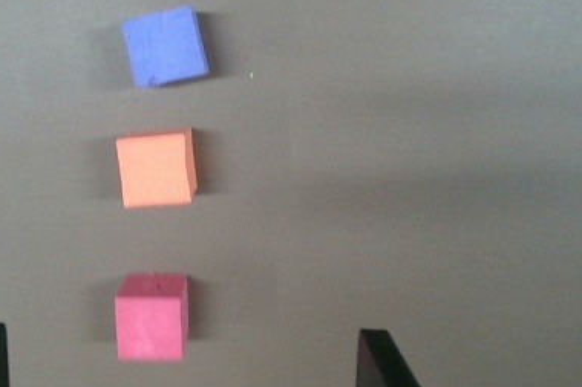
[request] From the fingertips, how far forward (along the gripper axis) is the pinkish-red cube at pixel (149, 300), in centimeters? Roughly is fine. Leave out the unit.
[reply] 36
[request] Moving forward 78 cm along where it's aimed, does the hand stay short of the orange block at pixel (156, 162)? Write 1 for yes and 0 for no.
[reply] 0
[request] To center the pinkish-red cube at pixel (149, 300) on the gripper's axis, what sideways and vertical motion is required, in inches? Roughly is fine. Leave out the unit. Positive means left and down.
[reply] [+2, +5]
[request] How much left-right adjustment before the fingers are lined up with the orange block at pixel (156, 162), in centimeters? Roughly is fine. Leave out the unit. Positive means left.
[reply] +5
